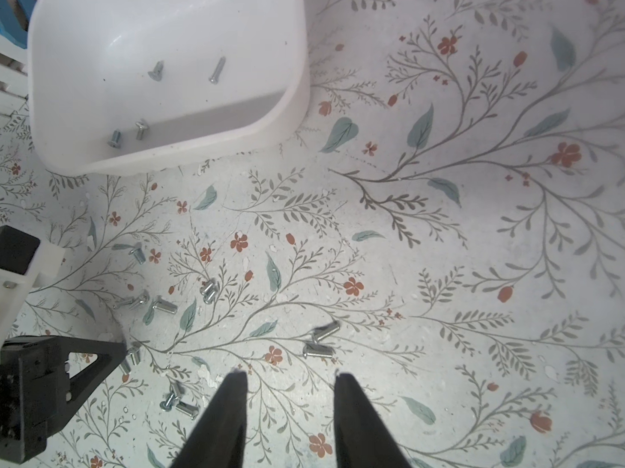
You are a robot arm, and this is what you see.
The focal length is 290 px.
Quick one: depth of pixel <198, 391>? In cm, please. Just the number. 26.4
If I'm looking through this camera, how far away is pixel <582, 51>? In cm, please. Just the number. 20.3
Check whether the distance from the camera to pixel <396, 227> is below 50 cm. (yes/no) yes
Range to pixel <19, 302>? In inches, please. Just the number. 8.0
